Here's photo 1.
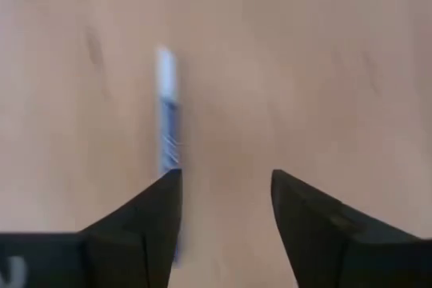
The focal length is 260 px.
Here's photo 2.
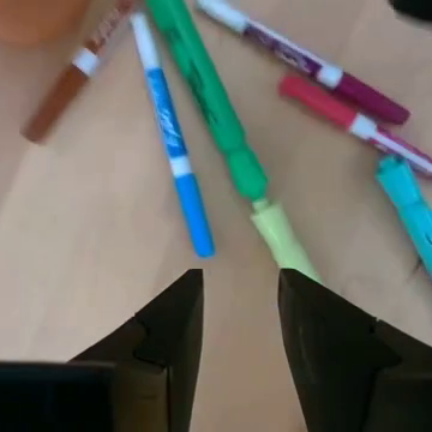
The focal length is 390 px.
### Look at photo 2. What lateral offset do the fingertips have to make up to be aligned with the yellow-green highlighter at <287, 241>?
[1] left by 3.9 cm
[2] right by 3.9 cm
[2]

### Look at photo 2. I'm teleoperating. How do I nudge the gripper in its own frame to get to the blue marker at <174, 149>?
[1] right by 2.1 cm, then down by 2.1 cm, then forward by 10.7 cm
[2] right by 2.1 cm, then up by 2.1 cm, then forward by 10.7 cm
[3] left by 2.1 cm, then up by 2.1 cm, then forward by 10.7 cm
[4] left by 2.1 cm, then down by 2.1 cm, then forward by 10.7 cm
[3]

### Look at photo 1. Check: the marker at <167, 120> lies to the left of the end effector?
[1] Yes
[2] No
[1]

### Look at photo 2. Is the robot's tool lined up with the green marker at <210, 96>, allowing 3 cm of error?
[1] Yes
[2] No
[2]

